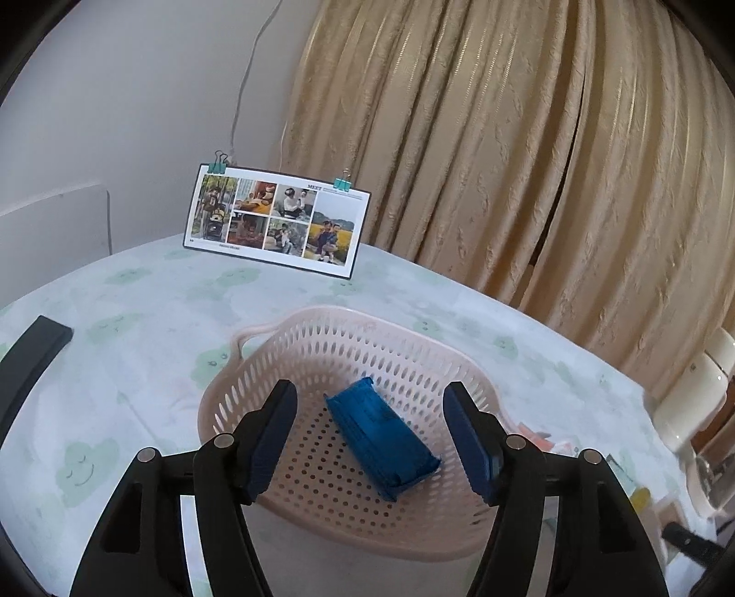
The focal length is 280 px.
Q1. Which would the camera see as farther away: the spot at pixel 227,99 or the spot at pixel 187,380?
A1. It's the spot at pixel 227,99.

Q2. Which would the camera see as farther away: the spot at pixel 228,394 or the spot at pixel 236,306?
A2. It's the spot at pixel 236,306.

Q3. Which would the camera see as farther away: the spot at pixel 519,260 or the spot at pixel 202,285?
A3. It's the spot at pixel 519,260.

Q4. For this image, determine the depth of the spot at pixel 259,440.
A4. That's 7.3 cm.

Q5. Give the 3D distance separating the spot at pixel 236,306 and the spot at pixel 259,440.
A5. Approximately 26.2 cm.

